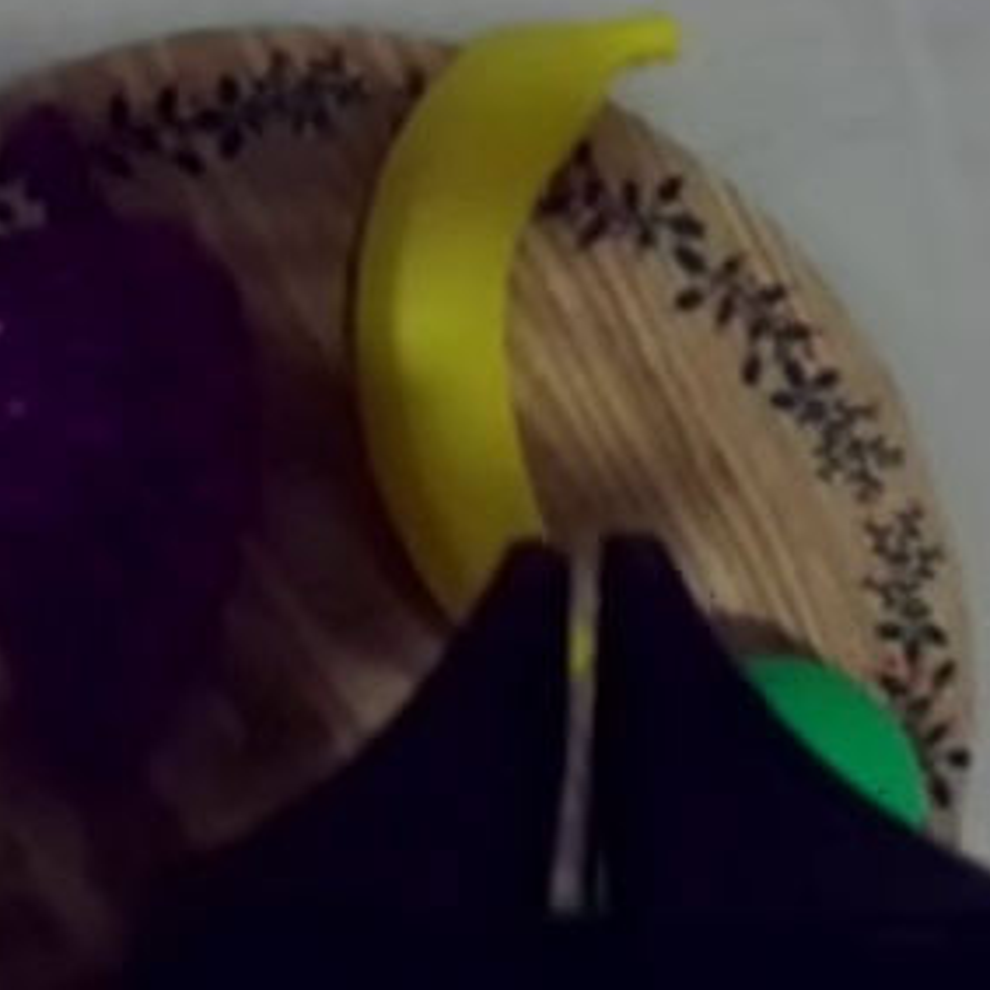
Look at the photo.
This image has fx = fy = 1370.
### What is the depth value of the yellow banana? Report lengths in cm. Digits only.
27

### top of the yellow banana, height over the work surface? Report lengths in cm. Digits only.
3

